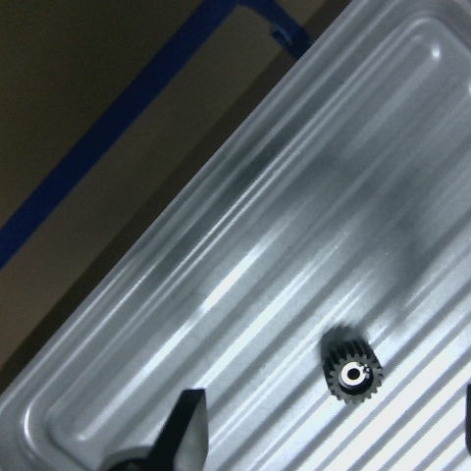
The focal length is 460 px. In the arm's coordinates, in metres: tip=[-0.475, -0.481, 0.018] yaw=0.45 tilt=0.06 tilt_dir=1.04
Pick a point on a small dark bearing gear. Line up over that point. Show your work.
Small dark bearing gear: pixel (353, 373)
Where the gripper would land: (330, 386)
Error right in the picture ≈ 0.010 m
Error up in the picture ≈ 0.004 m
Picture right, in the arm's axes = (cos(yaw), sin(yaw)) = (cos(0.45), sin(0.45)) = (0.900, 0.435)
Picture up, in the arm's axes = (-sin(yaw), cos(yaw)) = (-0.435, 0.900)
Move = error right × picture right + error up × picture up = 0.010 × (0.900, 0.435) + 0.004 × (-0.435, 0.900) = (0.007, 0.008) m
Goal = tip + move = (-0.475, -0.481) + (0.007, 0.008) = (-0.468, -0.473) m
Distance to move = √(0.007² + 0.008²) = 0.011 m
Already lined up (within 0.02 m)? 0.011 < 0.02, so yes
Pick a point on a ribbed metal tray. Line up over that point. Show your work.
Ribbed metal tray: pixel (412, 193)
Where the gripper would land: (330, 386)
Error right in the picture ≈ 0.033 m
Error up in the picture ≈ 0.072 m
Picture right, in the arm's axes = (cos(yaw), sin(yaw)) = (cos(0.45), sin(0.45)) = (0.900, 0.435)
Picture up, in the arm's axes = (-sin(yaw), cos(yaw)) = (-0.435, 0.900)
Move = error right × picture right + error up × picture up = 0.033 × (0.900, 0.435) + 0.072 × (-0.435, 0.900) = (-0.002, 0.079) m
Goal = tip + move = (-0.475, -0.481) + (-0.002, 0.079) = (-0.477, -0.402) m
Distance to move = √((-0.002)² + 0.079²) = 0.079 m
Already lined up (within 0.02 m)? 0.079 ≥ 0.02, so no
